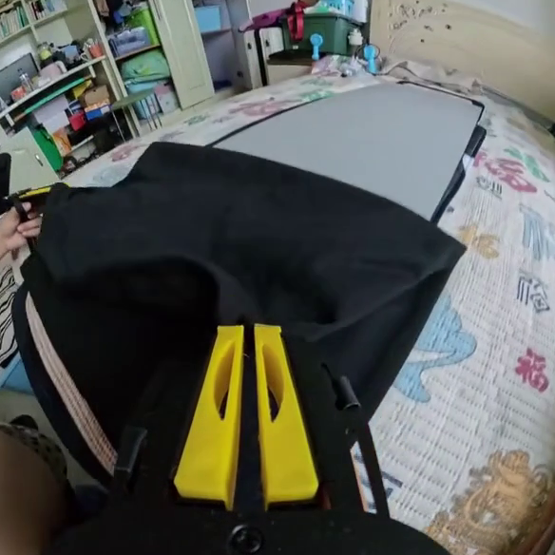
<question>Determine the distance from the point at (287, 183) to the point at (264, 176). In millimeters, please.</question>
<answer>57 millimeters</answer>
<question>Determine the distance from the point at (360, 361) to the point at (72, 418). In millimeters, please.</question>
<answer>460 millimeters</answer>
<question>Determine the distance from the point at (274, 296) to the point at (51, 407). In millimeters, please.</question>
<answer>446 millimeters</answer>
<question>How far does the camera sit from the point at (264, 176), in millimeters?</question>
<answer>564 millimeters</answer>
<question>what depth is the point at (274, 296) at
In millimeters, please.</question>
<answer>379 millimeters</answer>
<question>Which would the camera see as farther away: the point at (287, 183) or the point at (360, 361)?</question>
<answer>The point at (287, 183)</answer>
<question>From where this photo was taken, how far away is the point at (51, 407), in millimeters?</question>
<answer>333 millimeters</answer>
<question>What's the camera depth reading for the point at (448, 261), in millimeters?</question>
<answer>397 millimeters</answer>
